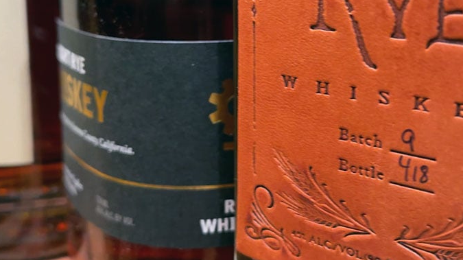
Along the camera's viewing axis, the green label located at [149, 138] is 31 centimeters out.
